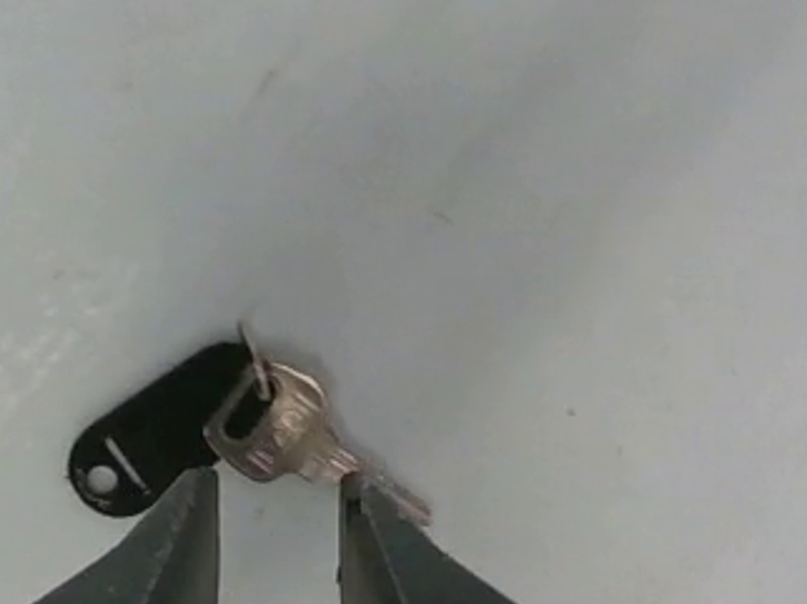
<question>Which of the image's two halves, left or right, should you print if you want the black-rimmed tag key seen at [136, 449] out of the print?</question>
<answer>Right.</answer>
<question>Was the camera aimed too far right to have the black-rimmed tag key seen at [136, 449] centred?</question>
<answer>Yes.</answer>
